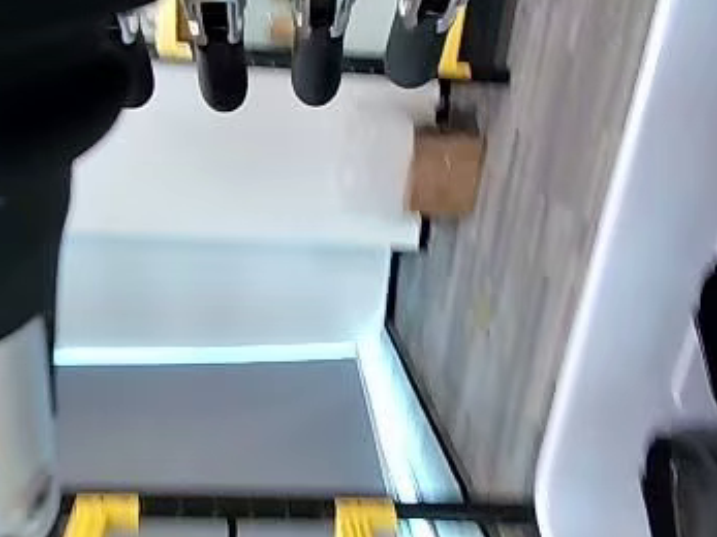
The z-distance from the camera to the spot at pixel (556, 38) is 1.343 meters.
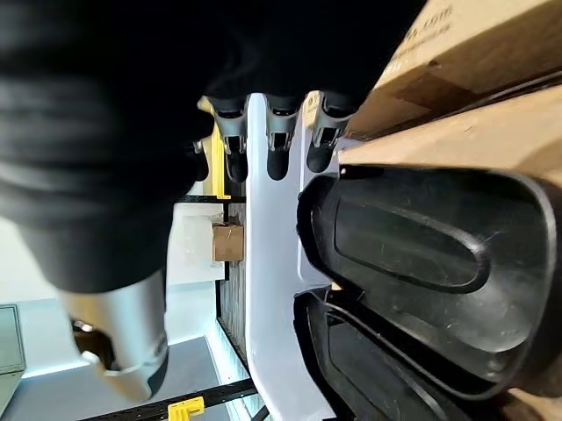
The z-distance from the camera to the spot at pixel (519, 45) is 0.159 meters.
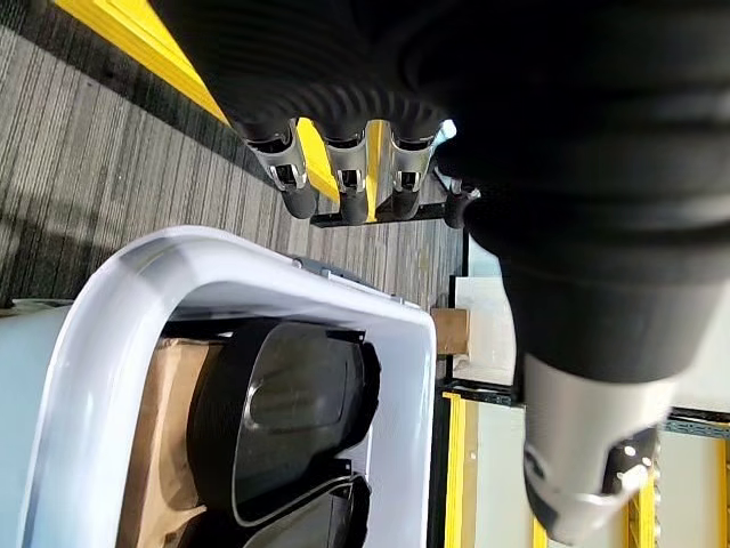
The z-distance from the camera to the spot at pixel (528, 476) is 0.079 meters.
